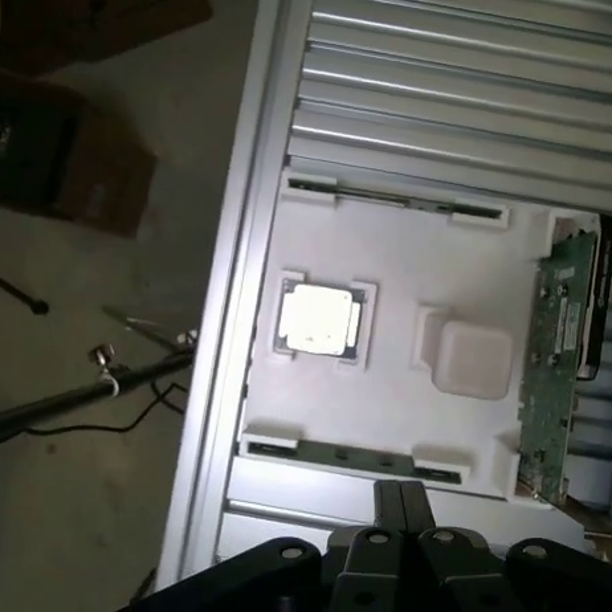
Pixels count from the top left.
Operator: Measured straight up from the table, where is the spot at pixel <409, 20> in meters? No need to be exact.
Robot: 0.00
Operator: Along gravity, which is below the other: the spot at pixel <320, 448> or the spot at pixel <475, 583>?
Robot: spot at pixel <320, 448>
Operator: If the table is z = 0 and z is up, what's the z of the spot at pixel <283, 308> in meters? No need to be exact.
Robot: 0.02
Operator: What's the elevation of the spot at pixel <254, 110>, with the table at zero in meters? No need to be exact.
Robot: 0.00
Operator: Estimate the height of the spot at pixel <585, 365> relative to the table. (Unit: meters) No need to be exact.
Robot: 0.08
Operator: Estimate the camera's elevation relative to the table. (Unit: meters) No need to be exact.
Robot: 0.36
